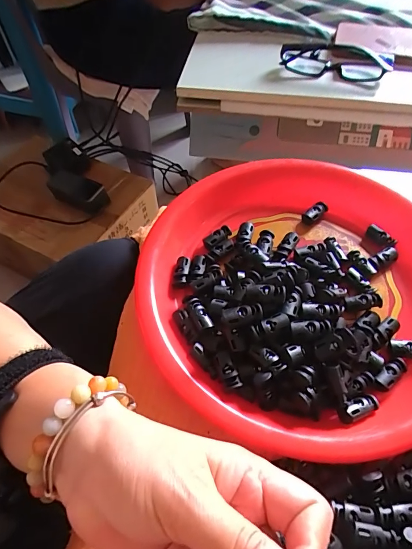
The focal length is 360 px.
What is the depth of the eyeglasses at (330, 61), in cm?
48.0
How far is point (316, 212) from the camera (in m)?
0.34
